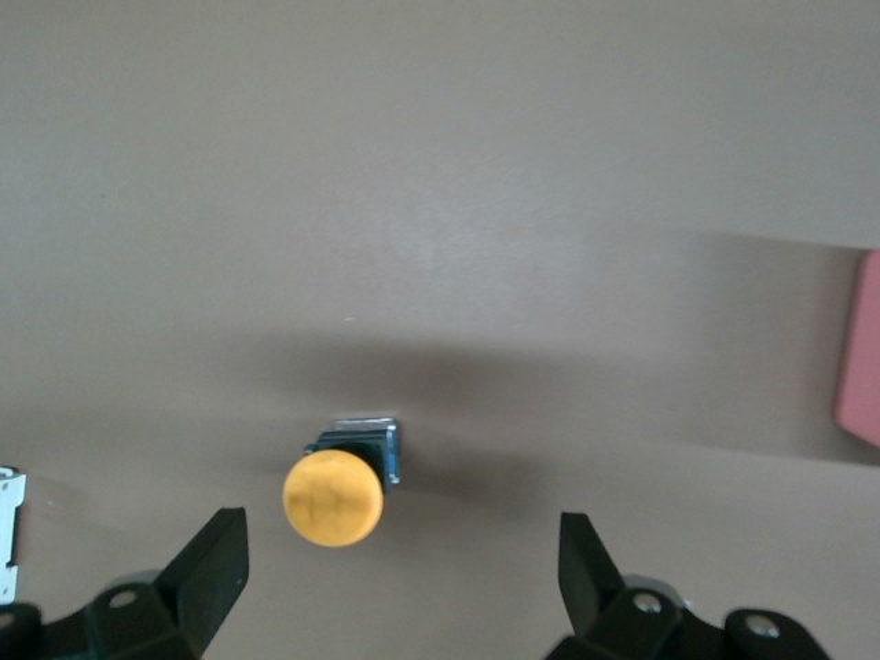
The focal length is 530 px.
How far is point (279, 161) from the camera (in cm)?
27.5
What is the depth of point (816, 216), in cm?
27.2
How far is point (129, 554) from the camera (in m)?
0.291
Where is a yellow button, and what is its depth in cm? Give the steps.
Location: (332, 488)
Opposite edges: (283, 498), (382, 498)
Apparent size = 382 - 283 = 99 px
Real size ≈ 3.9 cm
Distance = focal length * real size / apparent size = 530 * 3.9 / 99 = 20.9 cm
